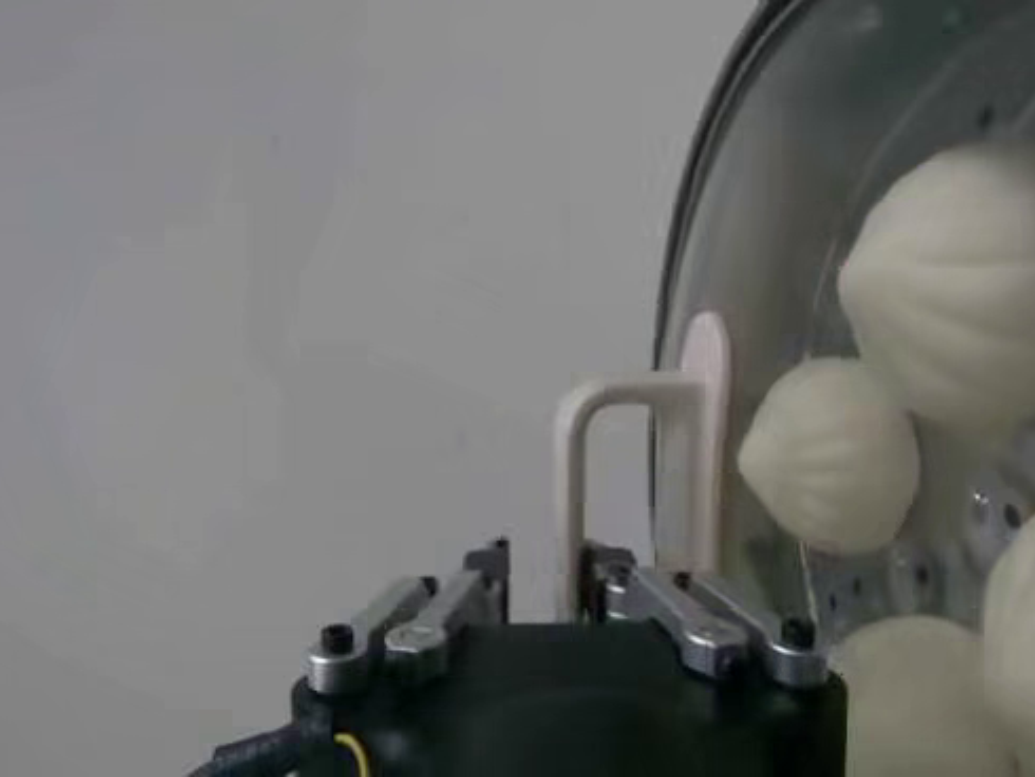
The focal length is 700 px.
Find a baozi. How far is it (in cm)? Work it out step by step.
Position in the image: (829, 457)
Edge pixels: (773, 384), (894, 533)
Apparent size = sqrt((894 - 773)^2 + (533 - 384)^2) = 192 px
True size: about 7.0 cm
Distance from the camera = focal length * true size / apparent size = 700 * 7.0 / 192 = 25.5 cm
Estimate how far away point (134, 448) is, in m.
0.519
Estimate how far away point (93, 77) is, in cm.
48.7
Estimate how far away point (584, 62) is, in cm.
50.9
